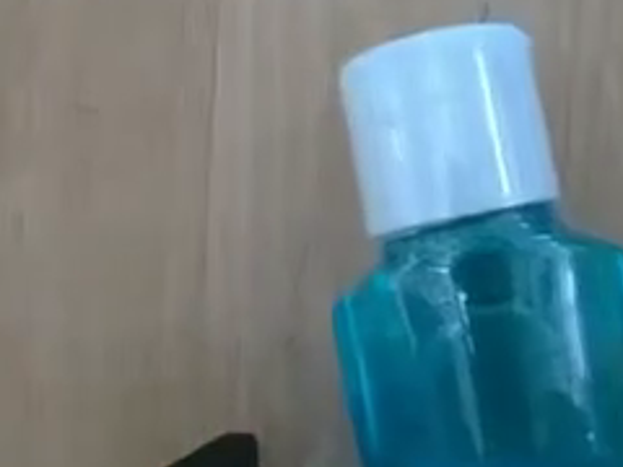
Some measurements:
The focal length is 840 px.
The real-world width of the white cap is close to 1 inch.
